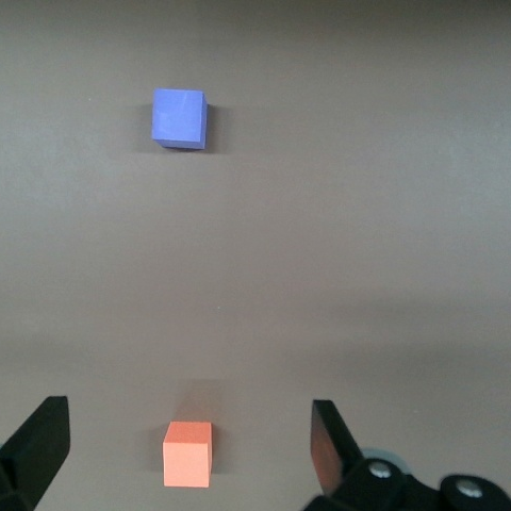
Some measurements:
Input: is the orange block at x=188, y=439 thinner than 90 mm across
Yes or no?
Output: Yes.
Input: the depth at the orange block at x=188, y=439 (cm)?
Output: That's 56.2 cm.
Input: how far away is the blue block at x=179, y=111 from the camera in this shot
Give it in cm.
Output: Depth: 49.1 cm.
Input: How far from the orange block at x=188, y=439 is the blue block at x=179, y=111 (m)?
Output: Roughly 0.429 m.
